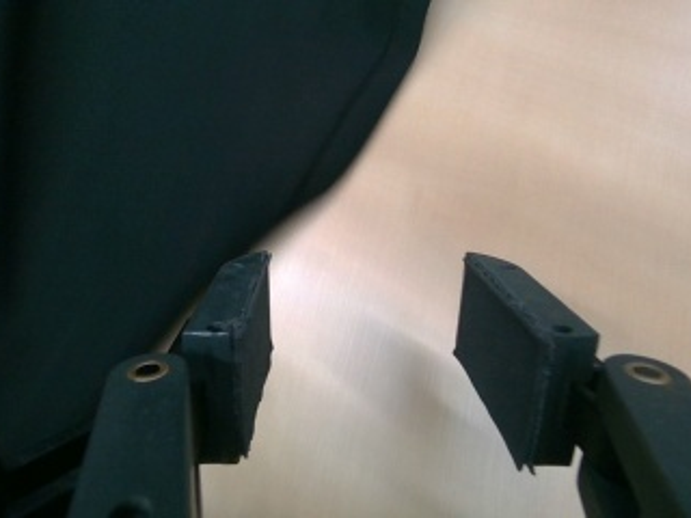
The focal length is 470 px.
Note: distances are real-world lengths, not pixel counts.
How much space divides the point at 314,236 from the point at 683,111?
0.15 metres

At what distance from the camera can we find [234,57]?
0.20 m

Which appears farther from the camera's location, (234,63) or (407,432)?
(234,63)

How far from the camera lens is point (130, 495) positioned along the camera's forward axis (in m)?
0.04

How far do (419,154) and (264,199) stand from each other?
0.06 meters

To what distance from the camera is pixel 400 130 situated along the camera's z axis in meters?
0.19

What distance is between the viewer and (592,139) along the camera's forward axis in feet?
0.60

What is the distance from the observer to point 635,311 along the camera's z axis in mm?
159

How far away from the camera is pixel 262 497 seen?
0.471 feet

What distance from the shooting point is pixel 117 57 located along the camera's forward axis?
19.6cm

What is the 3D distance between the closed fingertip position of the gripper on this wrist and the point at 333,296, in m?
0.06

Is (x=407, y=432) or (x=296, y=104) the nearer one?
(x=407, y=432)

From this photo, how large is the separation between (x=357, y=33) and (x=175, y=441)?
194 millimetres

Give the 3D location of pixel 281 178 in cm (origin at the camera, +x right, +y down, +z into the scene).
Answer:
(-2.6, -3.3, 18.9)

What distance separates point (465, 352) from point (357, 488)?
2.80 inches

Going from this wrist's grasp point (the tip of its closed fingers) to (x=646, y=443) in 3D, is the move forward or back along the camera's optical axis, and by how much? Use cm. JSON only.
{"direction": "back", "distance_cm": 5.9}

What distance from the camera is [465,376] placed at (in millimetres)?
155

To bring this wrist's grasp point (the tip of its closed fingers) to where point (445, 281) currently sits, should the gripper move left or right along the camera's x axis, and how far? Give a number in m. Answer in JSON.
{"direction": "right", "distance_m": 0.031}

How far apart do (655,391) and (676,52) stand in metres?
0.19

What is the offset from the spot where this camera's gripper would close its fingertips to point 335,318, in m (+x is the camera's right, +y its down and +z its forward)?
(-0.007, 0.014, 0.052)

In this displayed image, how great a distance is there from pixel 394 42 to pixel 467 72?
3.5 centimetres

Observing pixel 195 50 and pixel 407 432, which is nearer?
pixel 407 432

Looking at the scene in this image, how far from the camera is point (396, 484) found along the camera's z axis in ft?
0.47

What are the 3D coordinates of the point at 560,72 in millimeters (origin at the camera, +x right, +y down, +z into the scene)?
(88, -77, 195)

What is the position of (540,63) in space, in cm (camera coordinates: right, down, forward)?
(8.1, -8.1, 19.6)
